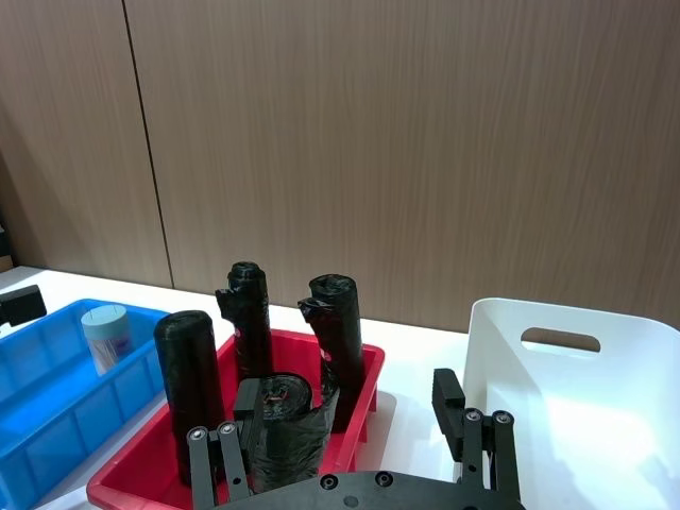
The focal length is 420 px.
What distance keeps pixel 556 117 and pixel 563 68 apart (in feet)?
0.172

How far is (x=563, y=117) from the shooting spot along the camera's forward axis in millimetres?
482

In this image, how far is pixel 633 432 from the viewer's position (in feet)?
1.392

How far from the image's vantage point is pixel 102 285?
77.6cm

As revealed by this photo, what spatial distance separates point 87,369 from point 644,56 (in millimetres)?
745

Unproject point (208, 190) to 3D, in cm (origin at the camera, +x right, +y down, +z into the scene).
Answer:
(-20.4, -10.3, 66.3)

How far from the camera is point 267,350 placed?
45.7 cm

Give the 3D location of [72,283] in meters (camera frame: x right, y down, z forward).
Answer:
(-0.501, 0.052, 0.785)

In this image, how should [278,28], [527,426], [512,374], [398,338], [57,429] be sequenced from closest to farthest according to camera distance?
[57,429]
[527,426]
[512,374]
[278,28]
[398,338]

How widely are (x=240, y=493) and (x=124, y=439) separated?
15.32 inches

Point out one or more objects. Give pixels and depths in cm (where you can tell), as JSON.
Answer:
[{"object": "cotton swabs", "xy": [109, 335], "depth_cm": 48.7}, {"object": "blue box", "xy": [43, 420]}]

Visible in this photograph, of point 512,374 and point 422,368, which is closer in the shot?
point 512,374

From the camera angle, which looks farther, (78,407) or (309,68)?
(309,68)

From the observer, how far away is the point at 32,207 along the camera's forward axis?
0.786 meters

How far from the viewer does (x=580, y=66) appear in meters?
0.459

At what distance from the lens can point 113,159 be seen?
694mm

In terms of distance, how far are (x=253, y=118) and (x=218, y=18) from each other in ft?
0.444

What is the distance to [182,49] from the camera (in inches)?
23.25
